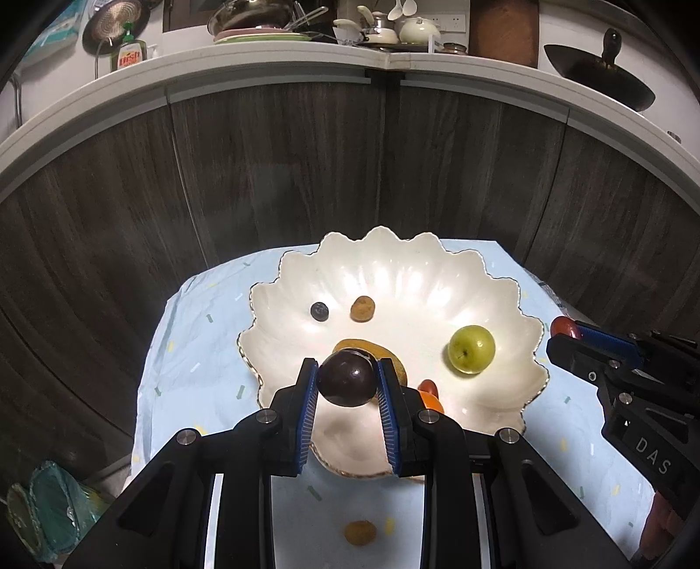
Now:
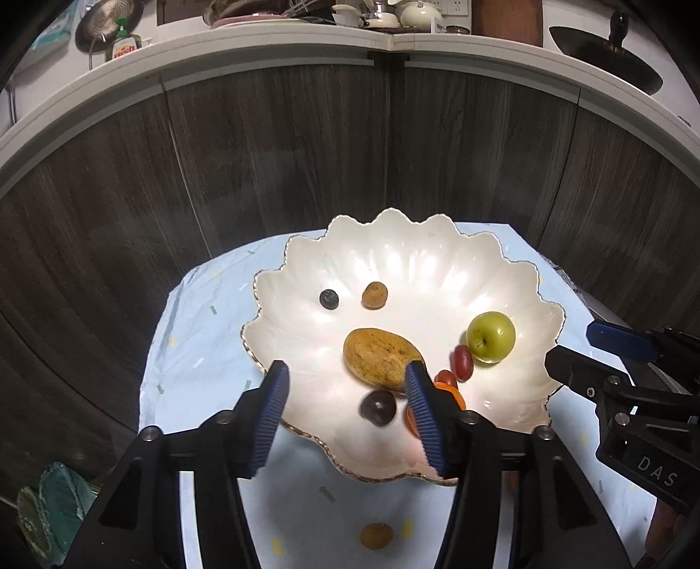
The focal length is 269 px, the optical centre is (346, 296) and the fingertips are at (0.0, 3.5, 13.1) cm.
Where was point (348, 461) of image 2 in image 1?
[334, 458]
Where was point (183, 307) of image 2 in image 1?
[181, 314]
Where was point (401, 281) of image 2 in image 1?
[388, 296]
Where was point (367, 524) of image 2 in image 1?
[351, 521]
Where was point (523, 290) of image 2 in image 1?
[504, 305]
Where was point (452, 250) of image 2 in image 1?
[438, 267]
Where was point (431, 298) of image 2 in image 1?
[416, 312]
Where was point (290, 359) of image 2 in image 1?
[283, 365]
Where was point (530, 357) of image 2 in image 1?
[508, 368]
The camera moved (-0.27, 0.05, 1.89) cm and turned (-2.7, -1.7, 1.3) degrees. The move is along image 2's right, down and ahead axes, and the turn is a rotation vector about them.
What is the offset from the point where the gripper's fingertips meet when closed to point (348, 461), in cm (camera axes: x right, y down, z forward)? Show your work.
In image 1: (334, 458)
Lens distortion: significant, but it mostly cancels in the depth
Without the rotation = (334, 458) rotated by (2.7, 1.7, -1.3) degrees = (346, 441)
Disparity in y = 441 − 461 = -20 px
Pixels from centre = 441 − 296 = 145 px
Depth = (focal length × move down − pixels from centre × move ahead) ÷ disparity = (269 × 0.05 − 145 × 1.89) ÷ (-20) = (13.45 − 274.05) ÷ (-20) = -260.6 ÷ (-20) = 13.0 cm
Right of the camera ≈ 0.2 cm
Down from the camera ≈ 9.2 cm
From the fingertips = (right, down, depth) − fingertips = (0.2, 9.2, 13.0) − (0.0, 3.5, 13.1) = (0.2, 5.7, -0.1) cm
Between the fingers? no
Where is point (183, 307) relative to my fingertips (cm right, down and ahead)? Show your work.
In image 1: (181, 314)
Lens distortion: too large to triangulate
Depth ≈ 28.9 cm
Right of the camera ≈ -20.2 cm
Down from the camera ≈ 1.4 cm
From the fingertips = (right, down, depth) − fingertips = (-20.2, 1.4, 28.9) − (0.0, 3.5, 13.1) = (-20.2, -2.1, 15.8) cm
Between the fingers? no
